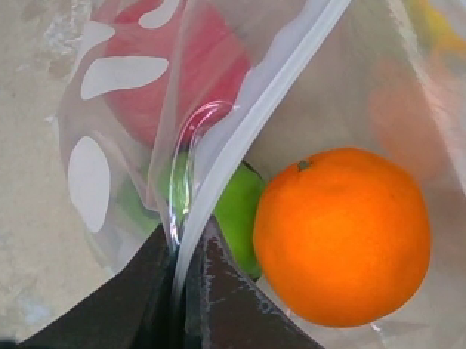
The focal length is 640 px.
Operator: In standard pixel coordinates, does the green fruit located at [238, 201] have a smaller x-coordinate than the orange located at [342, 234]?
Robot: Yes
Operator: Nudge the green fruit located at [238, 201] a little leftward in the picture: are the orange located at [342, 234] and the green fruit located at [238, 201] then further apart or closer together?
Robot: Further apart
